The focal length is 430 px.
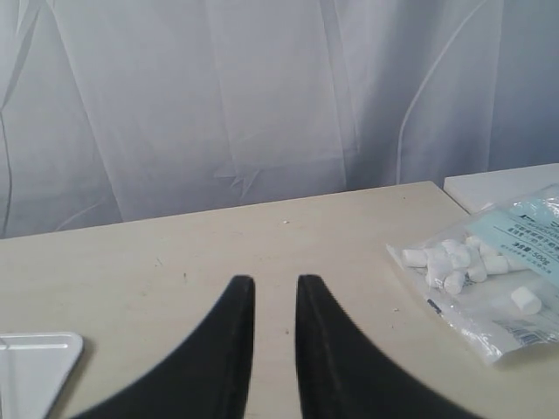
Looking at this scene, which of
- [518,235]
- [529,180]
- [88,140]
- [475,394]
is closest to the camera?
[475,394]

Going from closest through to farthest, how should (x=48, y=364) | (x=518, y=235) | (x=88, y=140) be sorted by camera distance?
1. (x=48, y=364)
2. (x=518, y=235)
3. (x=88, y=140)

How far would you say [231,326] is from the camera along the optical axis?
0.087m

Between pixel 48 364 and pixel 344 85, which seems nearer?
pixel 48 364

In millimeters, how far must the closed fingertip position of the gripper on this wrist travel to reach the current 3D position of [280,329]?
392

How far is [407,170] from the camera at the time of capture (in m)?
0.889

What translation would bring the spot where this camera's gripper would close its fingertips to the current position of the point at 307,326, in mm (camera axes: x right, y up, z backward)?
(7, 3, 26)

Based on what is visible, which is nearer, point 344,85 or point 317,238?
point 317,238

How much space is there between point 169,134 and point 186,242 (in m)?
0.238

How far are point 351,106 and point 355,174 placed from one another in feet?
0.471

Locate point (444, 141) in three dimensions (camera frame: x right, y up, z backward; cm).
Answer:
(33.2, 10.0, -86.7)

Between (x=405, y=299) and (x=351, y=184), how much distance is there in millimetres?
400

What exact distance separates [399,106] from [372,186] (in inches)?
6.77

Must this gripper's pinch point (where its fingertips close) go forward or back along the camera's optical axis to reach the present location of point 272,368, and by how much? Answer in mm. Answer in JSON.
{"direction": "forward", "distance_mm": 323}

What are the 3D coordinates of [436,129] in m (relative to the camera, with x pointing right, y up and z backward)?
(0.311, 0.122, -0.852)

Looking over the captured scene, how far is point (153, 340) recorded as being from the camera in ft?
1.623

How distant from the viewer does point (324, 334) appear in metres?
0.085

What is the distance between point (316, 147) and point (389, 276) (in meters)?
0.353

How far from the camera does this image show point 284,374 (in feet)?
1.432

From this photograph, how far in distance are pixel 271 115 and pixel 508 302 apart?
494 mm

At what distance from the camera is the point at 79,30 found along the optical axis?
0.708m

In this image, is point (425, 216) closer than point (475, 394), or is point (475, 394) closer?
point (475, 394)

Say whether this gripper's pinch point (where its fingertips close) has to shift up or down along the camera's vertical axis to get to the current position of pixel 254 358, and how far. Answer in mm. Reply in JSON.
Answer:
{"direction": "down", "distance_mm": 145}

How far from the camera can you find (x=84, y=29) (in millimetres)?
707

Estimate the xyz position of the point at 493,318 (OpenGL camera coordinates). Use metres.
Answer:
(0.228, -0.134, -0.459)

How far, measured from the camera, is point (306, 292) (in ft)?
0.340

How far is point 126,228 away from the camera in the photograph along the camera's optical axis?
73.0 centimetres
